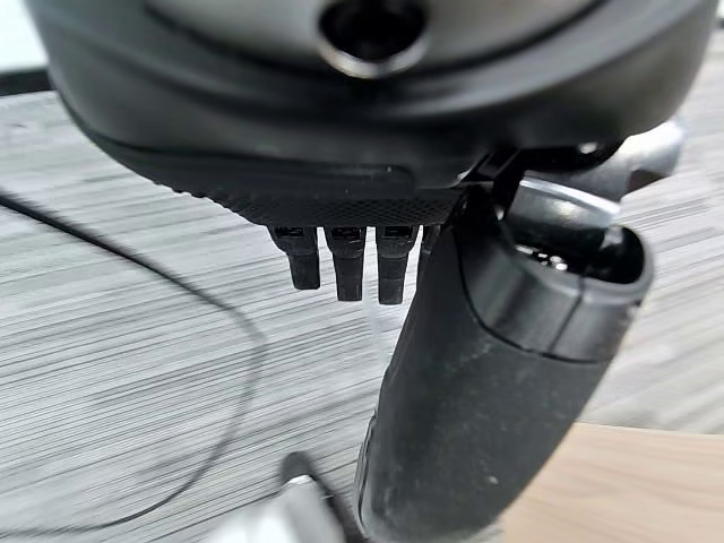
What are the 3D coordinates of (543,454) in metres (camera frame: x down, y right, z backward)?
(0.035, 0.034, -0.070)

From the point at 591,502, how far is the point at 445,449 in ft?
1.359

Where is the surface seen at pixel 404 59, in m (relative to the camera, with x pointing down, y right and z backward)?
(-0.028, 0.003, -0.042)

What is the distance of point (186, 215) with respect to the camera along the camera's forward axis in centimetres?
59.3

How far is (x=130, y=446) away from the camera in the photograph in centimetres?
51.4

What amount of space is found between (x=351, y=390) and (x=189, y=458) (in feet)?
0.864

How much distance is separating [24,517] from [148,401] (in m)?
0.213

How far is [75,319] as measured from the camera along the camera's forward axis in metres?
0.532

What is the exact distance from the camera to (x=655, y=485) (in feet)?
0.995

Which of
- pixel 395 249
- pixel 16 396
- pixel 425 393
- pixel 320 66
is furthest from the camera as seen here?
pixel 16 396

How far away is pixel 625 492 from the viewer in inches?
12.99

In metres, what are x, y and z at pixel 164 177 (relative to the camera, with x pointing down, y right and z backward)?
(-0.019, -0.038, -0.060)

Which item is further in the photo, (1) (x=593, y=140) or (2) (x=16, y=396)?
(2) (x=16, y=396)

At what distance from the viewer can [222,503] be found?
51.5 cm

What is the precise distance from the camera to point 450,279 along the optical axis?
0.202 ft

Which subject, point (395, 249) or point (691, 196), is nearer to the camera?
point (395, 249)

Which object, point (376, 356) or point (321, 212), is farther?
point (376, 356)

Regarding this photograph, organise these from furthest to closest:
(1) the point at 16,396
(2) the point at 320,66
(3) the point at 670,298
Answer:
(3) the point at 670,298 > (1) the point at 16,396 > (2) the point at 320,66

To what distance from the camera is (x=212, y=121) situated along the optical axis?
4.8cm

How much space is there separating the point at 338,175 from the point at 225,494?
61.5cm

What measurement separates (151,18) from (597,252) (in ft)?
0.241

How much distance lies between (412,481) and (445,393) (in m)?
0.030

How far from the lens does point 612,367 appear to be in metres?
0.718
